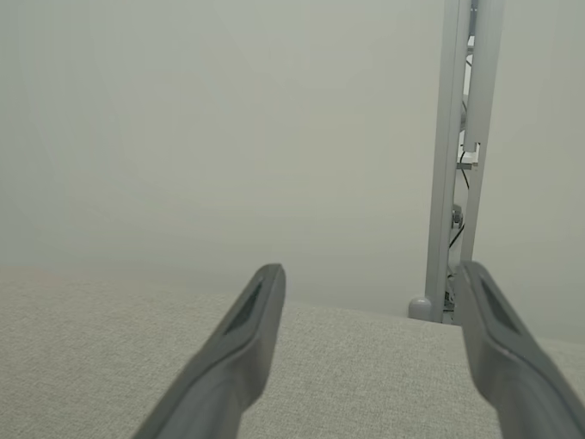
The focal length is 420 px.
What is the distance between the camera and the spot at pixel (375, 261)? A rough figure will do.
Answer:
27 inches
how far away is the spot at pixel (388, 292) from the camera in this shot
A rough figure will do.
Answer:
27 inches
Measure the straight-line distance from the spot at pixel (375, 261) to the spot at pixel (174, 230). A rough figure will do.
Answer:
14 inches
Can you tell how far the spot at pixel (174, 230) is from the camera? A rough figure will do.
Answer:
31 inches
